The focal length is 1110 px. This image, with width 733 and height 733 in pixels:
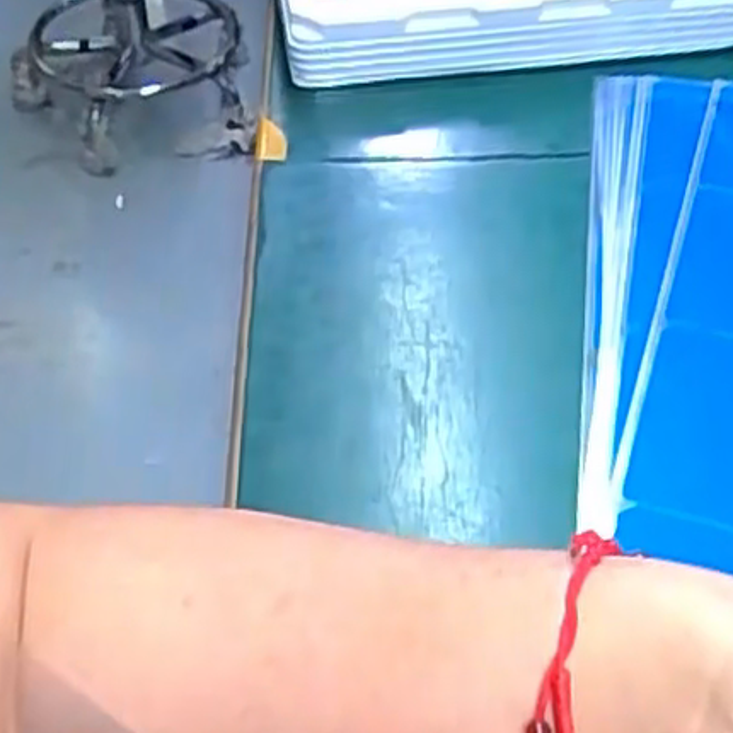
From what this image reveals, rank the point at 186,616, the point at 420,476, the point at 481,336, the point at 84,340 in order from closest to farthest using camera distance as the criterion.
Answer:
the point at 186,616 < the point at 420,476 < the point at 481,336 < the point at 84,340

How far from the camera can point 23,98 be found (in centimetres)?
177.3

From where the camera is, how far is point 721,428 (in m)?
0.41

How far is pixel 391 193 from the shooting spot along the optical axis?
0.51 meters

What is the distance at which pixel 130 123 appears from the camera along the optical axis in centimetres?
164.3

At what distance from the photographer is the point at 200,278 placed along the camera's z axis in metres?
1.55

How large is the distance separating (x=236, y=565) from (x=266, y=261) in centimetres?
19.5

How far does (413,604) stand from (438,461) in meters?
0.13

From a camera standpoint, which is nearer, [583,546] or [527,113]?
[583,546]

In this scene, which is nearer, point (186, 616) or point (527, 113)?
point (186, 616)

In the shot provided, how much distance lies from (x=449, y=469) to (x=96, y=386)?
3.658ft

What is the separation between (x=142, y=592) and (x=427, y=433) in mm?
143

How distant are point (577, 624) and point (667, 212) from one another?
10.50 inches

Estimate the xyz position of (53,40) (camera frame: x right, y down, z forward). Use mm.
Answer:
(-487, -508, 1727)

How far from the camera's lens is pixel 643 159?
509 millimetres

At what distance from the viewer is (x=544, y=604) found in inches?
10.45

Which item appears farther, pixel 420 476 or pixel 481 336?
pixel 481 336

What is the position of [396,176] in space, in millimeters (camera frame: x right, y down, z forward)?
(14, -89, 518)

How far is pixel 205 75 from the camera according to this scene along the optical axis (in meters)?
1.61

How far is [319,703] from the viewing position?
0.929 ft

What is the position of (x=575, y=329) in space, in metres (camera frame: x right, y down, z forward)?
(0.083, -0.015, 0.439)

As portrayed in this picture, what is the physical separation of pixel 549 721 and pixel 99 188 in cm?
154.1

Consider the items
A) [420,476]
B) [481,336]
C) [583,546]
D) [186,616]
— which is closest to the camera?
[583,546]
